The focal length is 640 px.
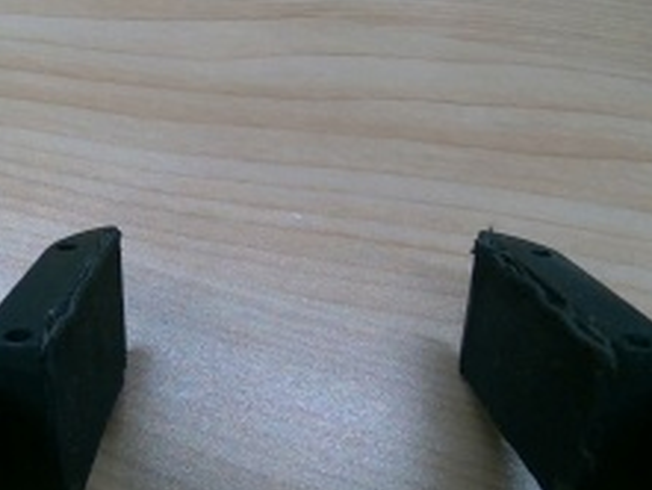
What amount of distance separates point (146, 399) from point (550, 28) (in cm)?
14.0

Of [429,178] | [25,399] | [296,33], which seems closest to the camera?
[25,399]

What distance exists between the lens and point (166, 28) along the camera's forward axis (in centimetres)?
16.0

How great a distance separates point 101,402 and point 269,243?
0.168 ft

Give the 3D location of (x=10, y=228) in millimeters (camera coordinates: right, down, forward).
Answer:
(-61, -3, 117)

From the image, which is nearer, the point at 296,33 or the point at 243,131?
the point at 243,131

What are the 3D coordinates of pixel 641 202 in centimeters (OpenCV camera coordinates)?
(6.3, -0.9, 13.9)

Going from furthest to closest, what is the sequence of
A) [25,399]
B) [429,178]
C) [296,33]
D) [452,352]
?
[296,33], [429,178], [452,352], [25,399]

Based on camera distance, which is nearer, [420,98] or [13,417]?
[13,417]

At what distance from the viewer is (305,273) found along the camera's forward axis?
118 mm

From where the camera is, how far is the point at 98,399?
0.077 metres

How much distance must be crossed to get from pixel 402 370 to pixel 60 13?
0.412ft

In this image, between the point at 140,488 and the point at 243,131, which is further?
the point at 243,131

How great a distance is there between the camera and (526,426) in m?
0.080

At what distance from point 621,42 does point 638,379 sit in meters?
0.131

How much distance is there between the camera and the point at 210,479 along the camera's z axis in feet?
0.306

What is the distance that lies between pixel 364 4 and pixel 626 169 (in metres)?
0.078

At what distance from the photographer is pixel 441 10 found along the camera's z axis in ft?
0.575

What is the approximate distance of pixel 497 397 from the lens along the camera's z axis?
0.283 ft

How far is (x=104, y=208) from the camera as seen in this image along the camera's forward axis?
12.2 cm

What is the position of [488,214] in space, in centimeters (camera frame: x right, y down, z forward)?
(3.1, -0.6, 13.2)

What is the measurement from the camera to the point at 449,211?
132 mm

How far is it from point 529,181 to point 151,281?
0.080 m
